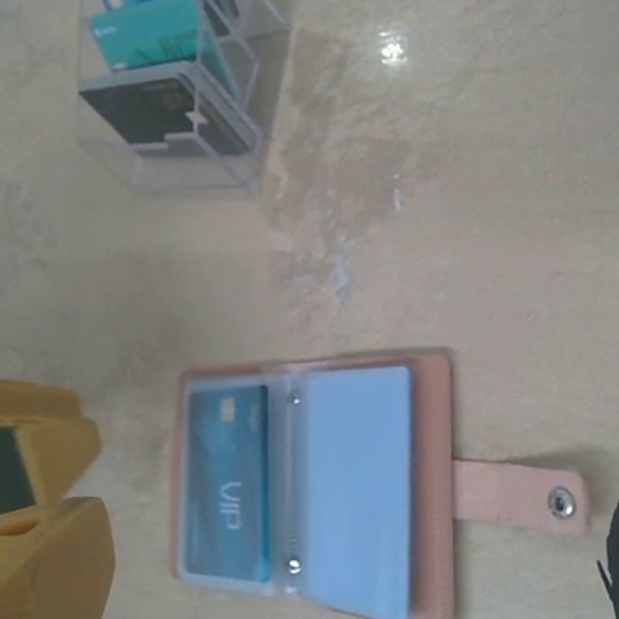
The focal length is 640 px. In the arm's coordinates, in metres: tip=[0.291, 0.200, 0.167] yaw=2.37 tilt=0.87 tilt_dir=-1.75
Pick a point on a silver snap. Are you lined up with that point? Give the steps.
Silver snap: pixel (562, 502)
Where the gripper would land, going straight down: (614, 479)
Error right in the picture ≈ -0.018 m
Error up in the picture ≈ -0.009 m
Picture right, in the arm's axes = (cos(yaw), sin(yaw)) = (cos(2.37), sin(2.37)) = (-0.717, 0.697)
Picture up, in the arm's axes = (-sin(yaw), cos(yaw)) = (-0.697, -0.717)
Move = error right × picture right + error up × picture up = -0.018 × (-0.717, 0.697) + (-0.009) × (-0.697, -0.717) = (0.019, -0.006) m
Target = tip + move = (0.291, 0.200) + (0.019, -0.006) = (0.310, 0.194) m
Length of the move = √(0.019² + (-0.006)²) = 0.01992 m
Lined up (within 0.02 m)? 0.01992 < 0.02, so yes
